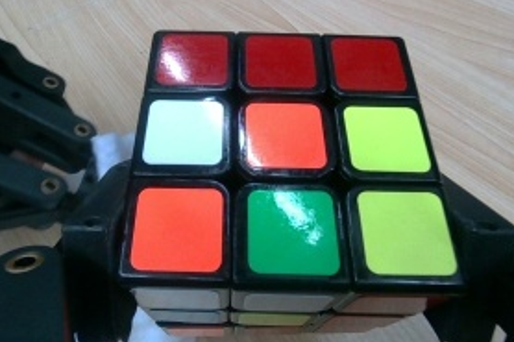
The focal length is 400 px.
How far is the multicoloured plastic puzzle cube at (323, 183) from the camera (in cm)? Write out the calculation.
Physical size ~ 4.8 cm
Edges: (132, 183), (439, 183)
Size in the image = 439 - 132 = 307 px
Depth = focal length * physical size / size in the image = 400 * 4.8 / 307 = 6.3 cm
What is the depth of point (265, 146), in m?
0.07
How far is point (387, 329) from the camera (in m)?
0.16
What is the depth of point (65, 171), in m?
0.14
